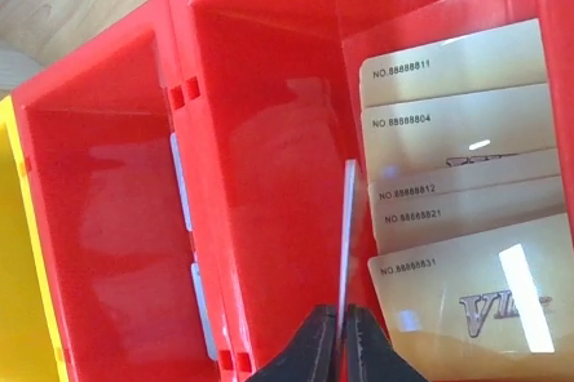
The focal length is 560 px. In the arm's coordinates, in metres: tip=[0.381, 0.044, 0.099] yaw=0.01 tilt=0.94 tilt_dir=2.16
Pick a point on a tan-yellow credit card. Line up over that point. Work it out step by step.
Tan-yellow credit card: pixel (480, 291)
Spot straight below the gripper: (432, 282)
Gap right in the picture ≈ 0.017 m
Gap up in the picture ≈ -0.001 m
Picture right, in the arm's axes = (cos(yaw), sin(yaw)) = (cos(0.01), sin(0.01)) = (1.000, 0.010)
Picture up, in the arm's axes = (-sin(yaw), cos(yaw)) = (-0.010, 1.000)
Move = gap right × picture right + gap up × picture up = 0.017 × (1.000, 0.010) + (-0.001) × (-0.010, 1.000) = (0.017, -0.001) m
New position = tip + move = (0.381, 0.044) + (0.017, -0.001) = (0.398, 0.043) m
Distance to move = √(0.017² + (-0.001)²) = 0.017 m
Lined up already (within 0.02 m)? 0.017 < 0.02, so yes
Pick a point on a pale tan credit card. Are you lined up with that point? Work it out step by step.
Pale tan credit card: pixel (446, 132)
Spot straight below the gripper: (432, 282)
Gap right in the picture ≈ 0.001 m
Gap up in the picture ≈ 0.053 m
Picture right, in the arm's axes = (cos(yaw), sin(yaw)) = (cos(0.01), sin(0.01)) = (1.000, 0.010)
Picture up, in the arm's axes = (-sin(yaw), cos(yaw)) = (-0.010, 1.000)
Move = gap right × picture right + gap up × picture up = 0.001 × (1.000, 0.010) + 0.053 × (-0.010, 1.000) = (0.000, 0.053) m
New position = tip + move = (0.381, 0.044) + (0.000, 0.053) = (0.381, 0.097) m
Distance to move = √(0.000² + 0.053²) = 0.053 m
Lined up (within 0.02 m)? 0.053 ≥ 0.02, so no
